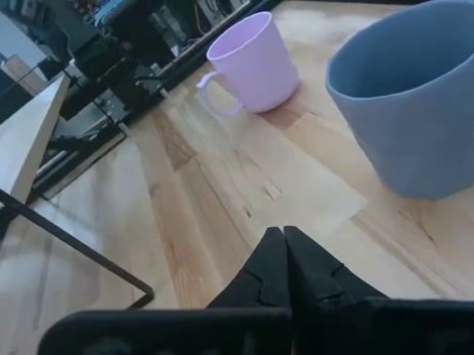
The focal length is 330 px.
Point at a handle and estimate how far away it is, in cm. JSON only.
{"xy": [229, 114], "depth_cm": 45.7}
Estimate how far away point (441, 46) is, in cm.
20.3
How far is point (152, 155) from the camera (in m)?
0.507
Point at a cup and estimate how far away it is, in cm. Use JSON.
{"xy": [247, 54], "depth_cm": 34.6}
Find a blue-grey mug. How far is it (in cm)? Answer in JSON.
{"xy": [410, 71], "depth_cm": 22.7}
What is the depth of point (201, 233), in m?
0.326
